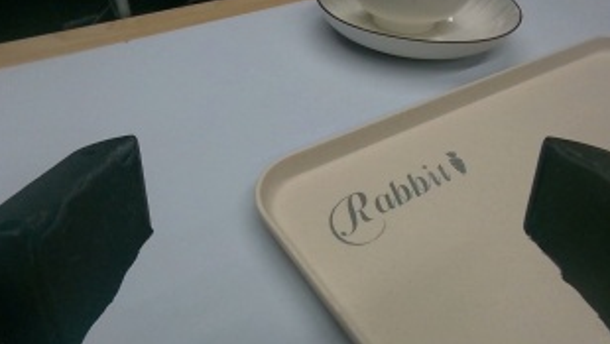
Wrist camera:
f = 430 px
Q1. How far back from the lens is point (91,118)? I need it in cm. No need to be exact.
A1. Somewhere near 29 centimetres.

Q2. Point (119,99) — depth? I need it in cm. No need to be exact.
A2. I'd say 31 centimetres.

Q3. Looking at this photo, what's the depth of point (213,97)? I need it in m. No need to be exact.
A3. 0.31 metres, roughly.

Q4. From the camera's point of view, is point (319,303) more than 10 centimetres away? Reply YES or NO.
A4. YES

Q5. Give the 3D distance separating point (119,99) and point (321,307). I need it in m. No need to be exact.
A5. Around 0.22 metres.

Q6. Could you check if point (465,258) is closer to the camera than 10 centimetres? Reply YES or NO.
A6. NO

